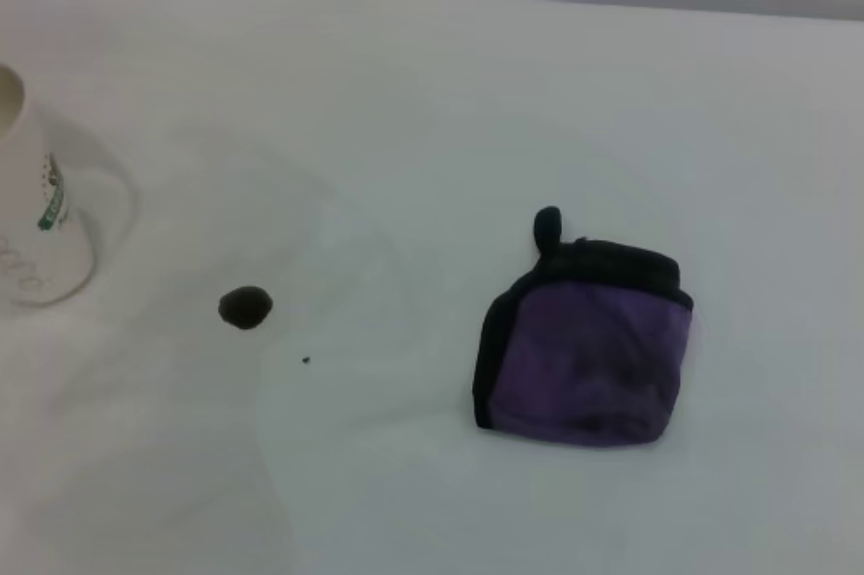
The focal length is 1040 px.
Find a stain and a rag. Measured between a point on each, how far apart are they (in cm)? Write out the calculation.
Stain: pixel (244, 308), depth ≈ 61.3 cm
Rag: pixel (586, 354), depth ≈ 55.9 cm
Offset across the image ≈ 19.7 cm
Depth offset = 61.3 - 55.9 = 5.4 cm
Total distance = √(offset across the image² + depth offset²) = √(19.7² + 5.4²) = 20.4 cm
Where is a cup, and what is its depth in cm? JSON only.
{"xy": [4, 181], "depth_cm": 54.2}
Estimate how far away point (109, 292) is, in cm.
62.3
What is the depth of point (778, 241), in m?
0.618
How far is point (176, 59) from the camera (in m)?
0.737
